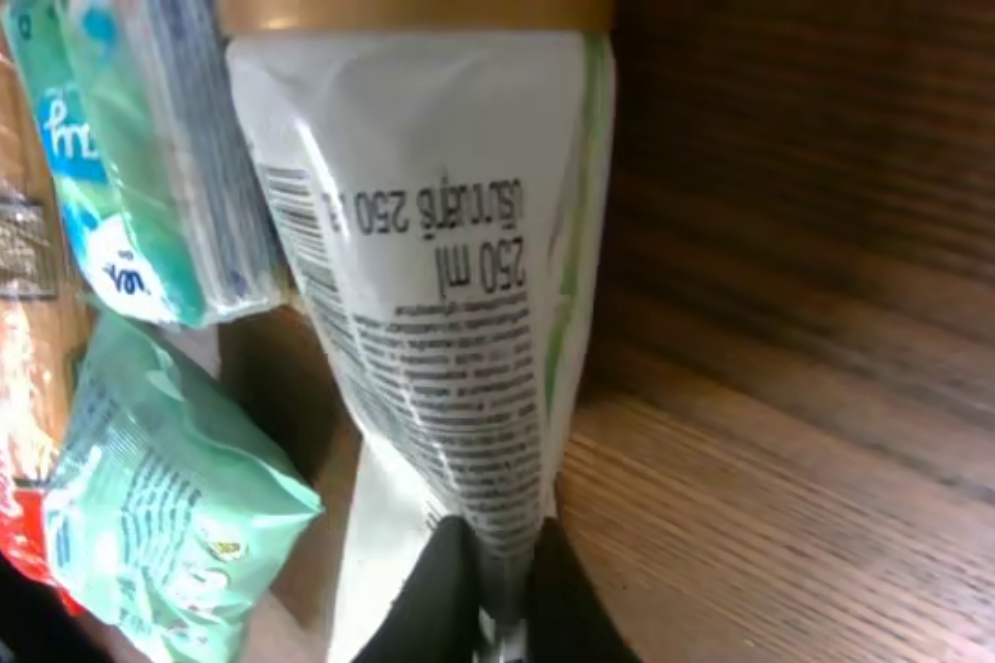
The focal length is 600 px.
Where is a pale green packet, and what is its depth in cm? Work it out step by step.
Location: (179, 509)
Edge pixels: (64, 447), (279, 568)
Size in pixels = √((279 − 64)² + (568 − 447)²) = 247 px
Real size ≈ 6.5 cm
Depth = focal length × real size ÷ size in pixels = 600 × 6.5 ÷ 247 = 15.8 cm
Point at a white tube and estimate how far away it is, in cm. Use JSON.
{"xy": [428, 135], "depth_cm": 6.5}
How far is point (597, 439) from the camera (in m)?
0.114
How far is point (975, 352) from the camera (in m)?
0.079
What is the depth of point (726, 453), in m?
0.102
